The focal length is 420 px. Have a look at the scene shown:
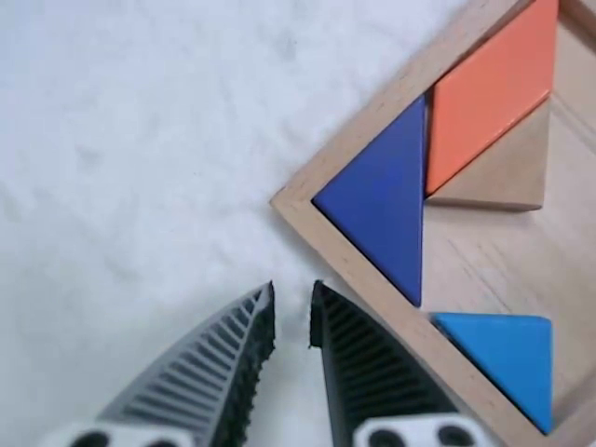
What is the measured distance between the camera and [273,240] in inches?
5.57

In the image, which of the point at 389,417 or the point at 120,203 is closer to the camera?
the point at 389,417

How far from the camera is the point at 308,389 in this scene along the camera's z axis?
0.138 meters

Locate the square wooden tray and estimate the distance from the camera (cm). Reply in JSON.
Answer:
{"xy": [364, 131], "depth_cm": 13.3}

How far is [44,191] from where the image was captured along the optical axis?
15.1cm

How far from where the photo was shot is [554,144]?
0.132m

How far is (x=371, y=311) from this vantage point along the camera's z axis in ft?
0.448

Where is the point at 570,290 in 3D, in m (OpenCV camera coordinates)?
(0.084, 0.020, 0.131)

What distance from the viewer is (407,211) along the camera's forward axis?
0.426 ft

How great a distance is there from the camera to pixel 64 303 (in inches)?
5.84

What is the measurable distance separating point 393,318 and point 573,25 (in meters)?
0.107

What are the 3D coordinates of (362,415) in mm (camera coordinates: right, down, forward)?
(12, 37, 81)

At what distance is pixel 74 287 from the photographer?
5.84 inches

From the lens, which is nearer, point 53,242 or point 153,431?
point 153,431

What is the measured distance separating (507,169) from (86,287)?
5.66 inches

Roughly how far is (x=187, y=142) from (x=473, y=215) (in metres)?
0.098

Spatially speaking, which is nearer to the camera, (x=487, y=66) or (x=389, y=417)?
(x=389, y=417)

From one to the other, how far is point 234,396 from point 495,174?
97mm
